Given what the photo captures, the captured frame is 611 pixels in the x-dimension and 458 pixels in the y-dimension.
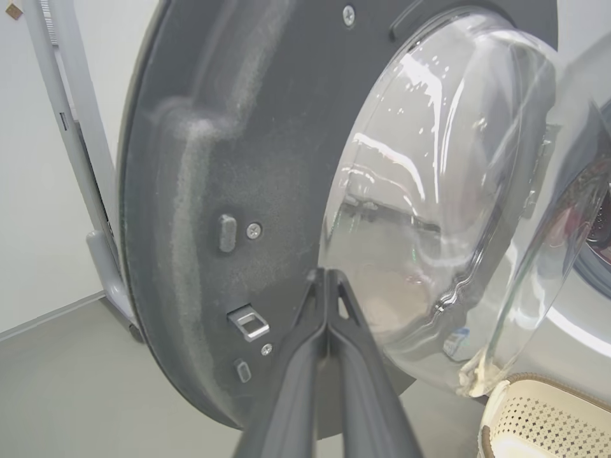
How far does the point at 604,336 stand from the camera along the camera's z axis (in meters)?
0.38

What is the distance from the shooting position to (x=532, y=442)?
1.470ft

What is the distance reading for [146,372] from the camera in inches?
20.91

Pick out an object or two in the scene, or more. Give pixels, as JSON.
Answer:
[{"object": "door latch", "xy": [249, 320]}, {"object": "pale metal post", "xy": [67, 126]}]

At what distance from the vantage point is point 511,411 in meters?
0.46

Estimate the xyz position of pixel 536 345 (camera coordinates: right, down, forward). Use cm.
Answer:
(34.5, 17.4, 42.9)

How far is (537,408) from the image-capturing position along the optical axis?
43.7 cm

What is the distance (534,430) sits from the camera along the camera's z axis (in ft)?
1.46

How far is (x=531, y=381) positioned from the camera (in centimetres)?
43.8

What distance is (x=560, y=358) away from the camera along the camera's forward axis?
0.41 m
